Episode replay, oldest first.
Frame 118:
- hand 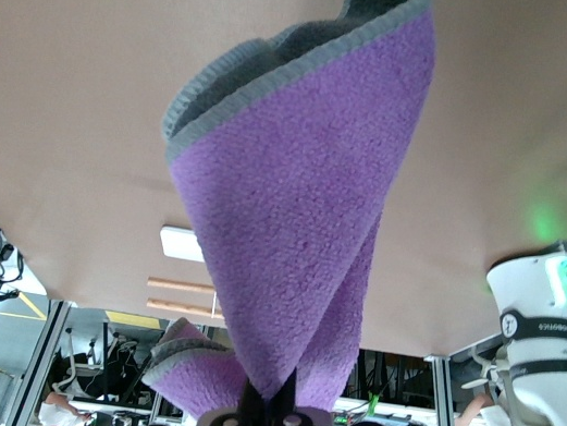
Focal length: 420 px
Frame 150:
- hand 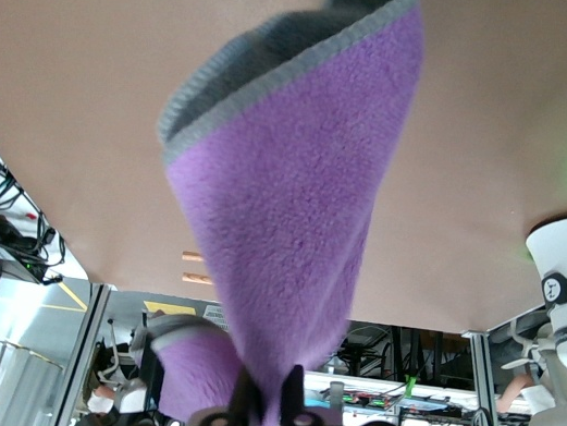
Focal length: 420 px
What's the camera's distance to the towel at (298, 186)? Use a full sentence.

From the look of it, the towel at (298, 186) is 0.132 metres from the camera.

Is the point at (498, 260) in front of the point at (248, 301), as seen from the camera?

no

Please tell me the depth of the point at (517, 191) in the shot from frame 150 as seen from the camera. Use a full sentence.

The camera is separated from the point at (517, 191) in the shot from frame 150 by 0.646 metres.

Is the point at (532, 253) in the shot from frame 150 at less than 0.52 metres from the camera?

no

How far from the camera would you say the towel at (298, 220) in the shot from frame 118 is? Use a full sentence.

The distance from the camera to the towel at (298, 220) in the shot from frame 118 is 0.120 metres.

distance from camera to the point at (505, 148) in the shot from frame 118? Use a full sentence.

The point at (505, 148) in the shot from frame 118 sits 0.520 metres from the camera.

